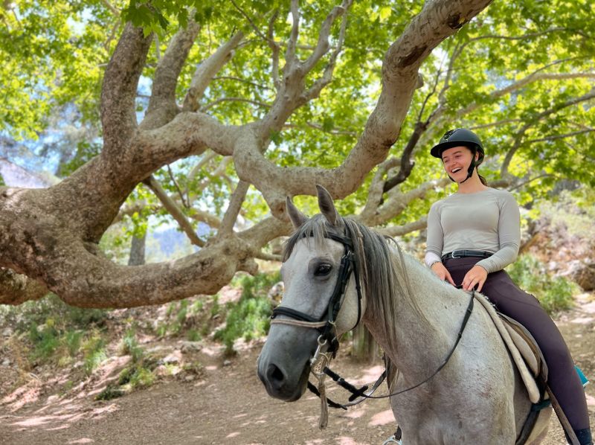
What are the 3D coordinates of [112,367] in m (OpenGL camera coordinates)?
(-4.04, -3.16, -9.57)

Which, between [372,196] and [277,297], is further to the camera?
[277,297]

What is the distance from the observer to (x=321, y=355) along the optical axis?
5.90 feet

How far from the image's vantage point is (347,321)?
1.90 meters

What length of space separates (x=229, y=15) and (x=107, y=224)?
3.90m

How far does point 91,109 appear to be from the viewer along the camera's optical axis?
11.2m

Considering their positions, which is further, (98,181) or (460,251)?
(98,181)

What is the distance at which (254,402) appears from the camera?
7695 mm

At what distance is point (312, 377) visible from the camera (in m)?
8.69

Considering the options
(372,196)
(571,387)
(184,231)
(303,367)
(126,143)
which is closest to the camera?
(303,367)

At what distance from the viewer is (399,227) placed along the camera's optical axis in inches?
320

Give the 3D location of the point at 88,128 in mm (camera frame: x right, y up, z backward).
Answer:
(-11752, 5300, -24688)

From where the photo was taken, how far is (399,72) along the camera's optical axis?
303cm

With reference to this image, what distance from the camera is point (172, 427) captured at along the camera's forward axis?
6836 mm

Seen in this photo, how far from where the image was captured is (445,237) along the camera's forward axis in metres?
2.72

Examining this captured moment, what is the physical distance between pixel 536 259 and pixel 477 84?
27.1 feet

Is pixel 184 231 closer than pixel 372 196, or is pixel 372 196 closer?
pixel 372 196

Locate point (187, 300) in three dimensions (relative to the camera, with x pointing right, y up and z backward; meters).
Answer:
(-3.68, -2.61, -14.70)

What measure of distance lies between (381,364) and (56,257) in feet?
21.2

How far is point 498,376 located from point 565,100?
8292 millimetres

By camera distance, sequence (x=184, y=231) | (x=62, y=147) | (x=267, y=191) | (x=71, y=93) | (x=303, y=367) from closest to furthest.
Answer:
(x=303, y=367), (x=267, y=191), (x=184, y=231), (x=71, y=93), (x=62, y=147)

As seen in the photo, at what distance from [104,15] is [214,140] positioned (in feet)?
22.5

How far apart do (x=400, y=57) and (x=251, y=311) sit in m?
10.3
